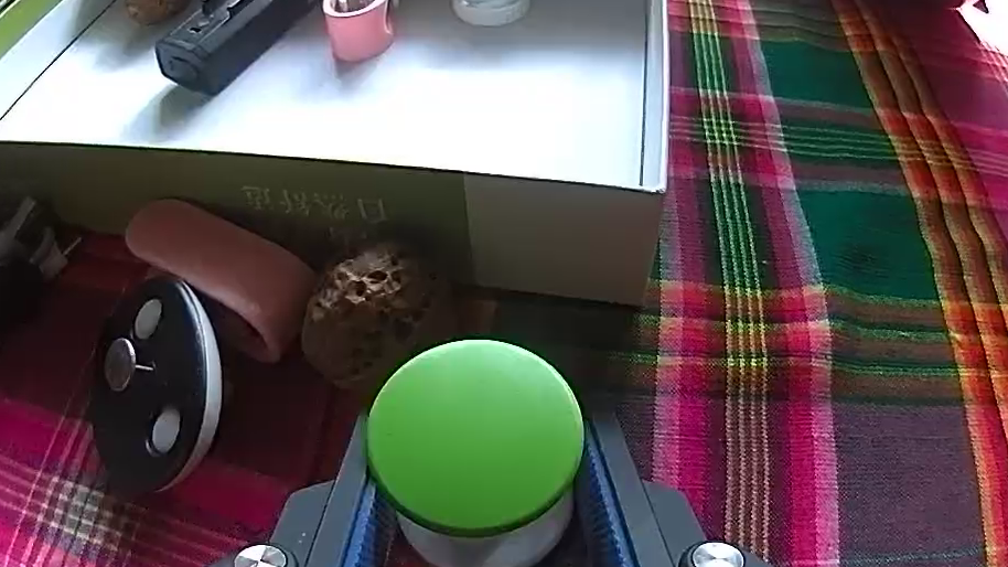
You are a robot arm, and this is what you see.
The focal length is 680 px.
To reach the open green box @ (x=550, y=227) in this image, which way should the green-lidded jar @ (x=474, y=438) go vertically?
up
Toward the pink case @ (x=226, y=269): must the open green box @ (x=550, y=227) shift left or right in the frame?
left
I need the open green box @ (x=550, y=227) at the plaid cloth @ (x=982, y=292). Do I move it left or right in the picture?
right
Would the robot find the green-lidded jar @ (x=474, y=438) narrow enough for its fingers, which open to 0.019 m? Return a boolean.
false
Across the image, toward the green-lidded jar @ (x=474, y=438), which way does the plaid cloth @ (x=982, y=292) need to go? Left or right?
left
Is the black disc @ (x=153, y=376) down or up from the pink case @ (x=226, y=269), going by the image?
down
Moving the green-lidded jar @ (x=474, y=438) horizontally to reach the black disc @ (x=153, y=376): right or left?
left
